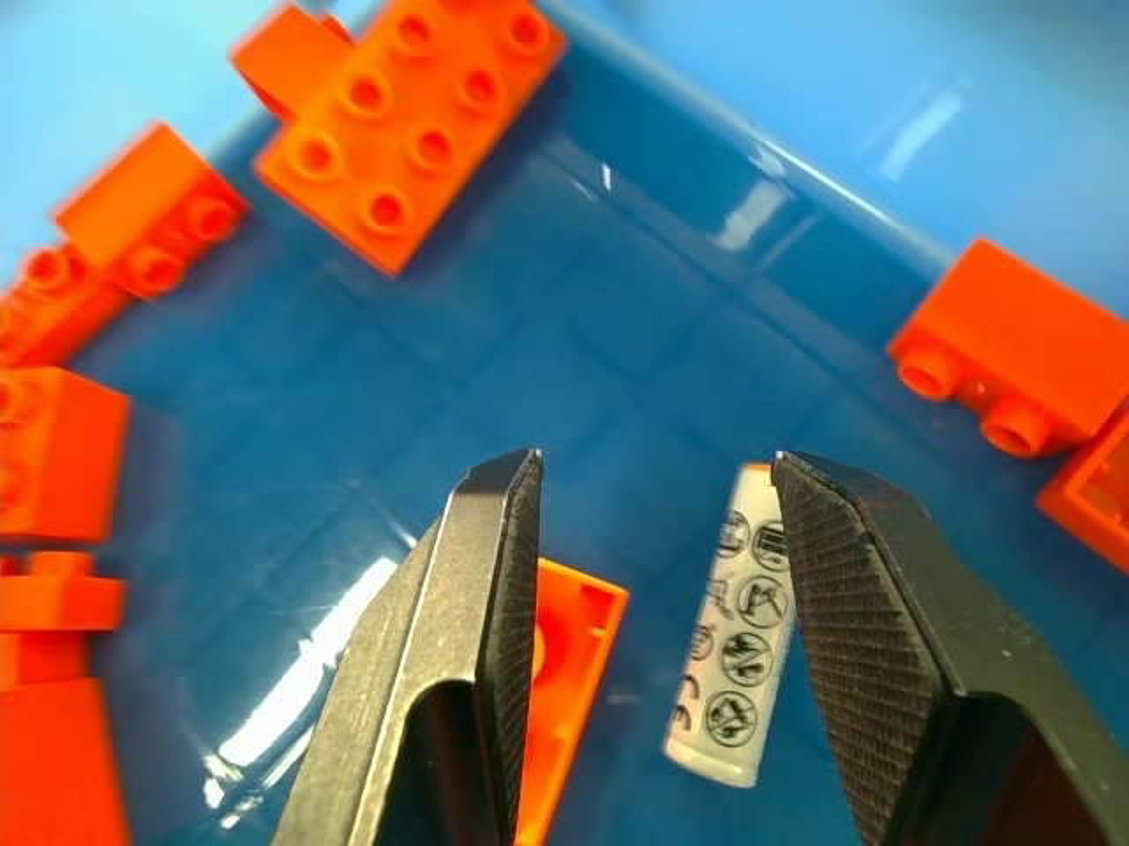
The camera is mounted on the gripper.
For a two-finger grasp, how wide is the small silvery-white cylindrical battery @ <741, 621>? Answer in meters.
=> Roughly 0.014 m
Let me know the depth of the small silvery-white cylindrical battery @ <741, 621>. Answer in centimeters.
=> Roughly 11.1 cm
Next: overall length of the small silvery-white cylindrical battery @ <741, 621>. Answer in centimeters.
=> Roughly 4.6 cm
